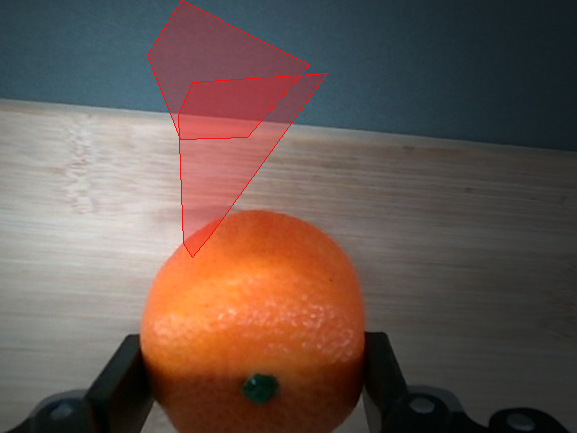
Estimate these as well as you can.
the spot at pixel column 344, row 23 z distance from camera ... 175 millimetres
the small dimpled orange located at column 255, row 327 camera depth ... 131 millimetres
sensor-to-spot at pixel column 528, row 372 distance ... 210 millimetres
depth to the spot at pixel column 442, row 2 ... 173 millimetres
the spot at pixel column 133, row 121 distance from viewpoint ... 172 millimetres
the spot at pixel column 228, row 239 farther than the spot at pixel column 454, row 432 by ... 38 millimetres
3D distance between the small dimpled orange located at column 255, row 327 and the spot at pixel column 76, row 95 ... 107 millimetres
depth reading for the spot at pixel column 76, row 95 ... 179 millimetres
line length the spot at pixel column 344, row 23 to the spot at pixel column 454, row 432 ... 129 millimetres
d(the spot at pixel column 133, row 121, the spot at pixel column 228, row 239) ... 57 millimetres
